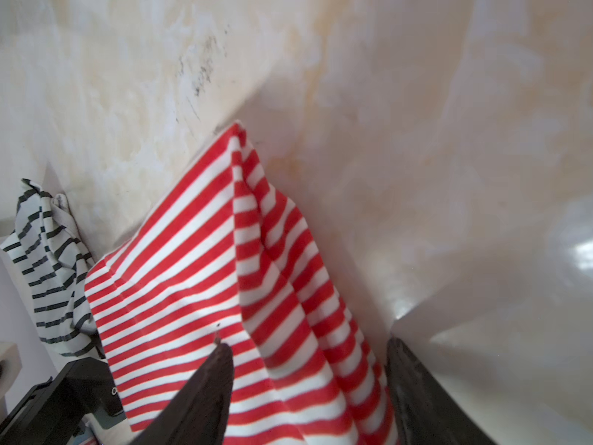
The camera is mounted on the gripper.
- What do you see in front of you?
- I see a folded red-and-white striped cloth near my dark gripper fingers, with a black-and-white striped cloth to its left, on a glossy cream and beige surface.
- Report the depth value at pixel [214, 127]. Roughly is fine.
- 12 cm.
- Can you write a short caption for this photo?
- A red-and-white striped cloth lies on a shiny, marbled surface below a gripper.
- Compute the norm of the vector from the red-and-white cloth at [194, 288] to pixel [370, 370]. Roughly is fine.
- 9 cm.
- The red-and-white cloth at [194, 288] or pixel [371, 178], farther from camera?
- The red-and-white cloth at [194, 288].
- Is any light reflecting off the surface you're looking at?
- Yes, there's a bright reflection on the right.
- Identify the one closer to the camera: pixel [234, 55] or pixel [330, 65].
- Pixel [330, 65].
